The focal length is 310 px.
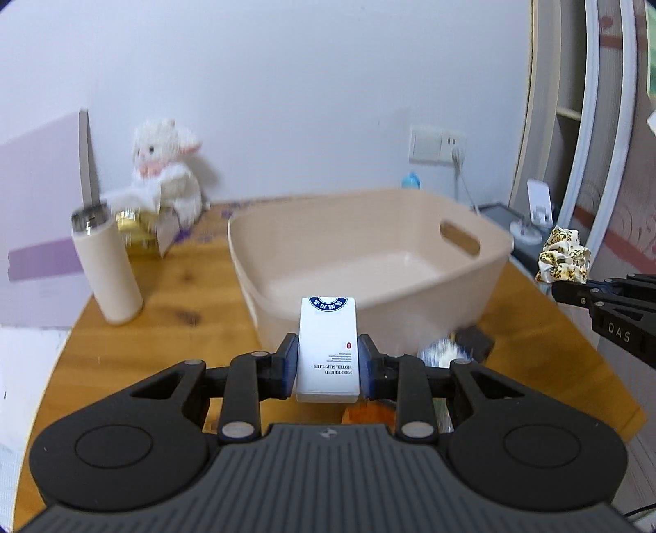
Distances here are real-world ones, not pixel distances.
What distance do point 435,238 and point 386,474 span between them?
0.42 metres

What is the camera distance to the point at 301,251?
0.41 metres

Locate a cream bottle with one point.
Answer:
(108, 271)

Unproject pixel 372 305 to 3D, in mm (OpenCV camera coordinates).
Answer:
(32, 27, 216)

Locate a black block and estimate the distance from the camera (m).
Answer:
(476, 342), 0.293 m

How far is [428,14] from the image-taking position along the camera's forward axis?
0.51 m

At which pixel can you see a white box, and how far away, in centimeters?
(328,349), 14.4 centimeters

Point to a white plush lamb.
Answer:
(164, 172)

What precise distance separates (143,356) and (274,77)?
0.58 m

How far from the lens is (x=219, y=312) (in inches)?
14.64

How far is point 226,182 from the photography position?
2.182ft

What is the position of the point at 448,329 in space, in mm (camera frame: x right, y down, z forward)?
(129, 67, 306)

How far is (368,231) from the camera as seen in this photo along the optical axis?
1.448 feet

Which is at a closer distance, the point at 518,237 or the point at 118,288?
the point at 118,288

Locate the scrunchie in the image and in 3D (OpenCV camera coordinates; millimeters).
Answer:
[564, 263], at (192, -3, 195)

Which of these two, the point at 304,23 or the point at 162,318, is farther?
the point at 304,23

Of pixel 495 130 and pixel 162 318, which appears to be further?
pixel 495 130

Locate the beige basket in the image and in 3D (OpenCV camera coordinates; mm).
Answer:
(369, 230), at (60, -53, 440)

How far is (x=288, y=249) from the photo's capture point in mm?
397

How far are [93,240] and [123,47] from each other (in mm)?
510

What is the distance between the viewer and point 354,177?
2.378 ft

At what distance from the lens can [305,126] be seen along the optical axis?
63.3 centimetres

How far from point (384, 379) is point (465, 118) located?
0.80m
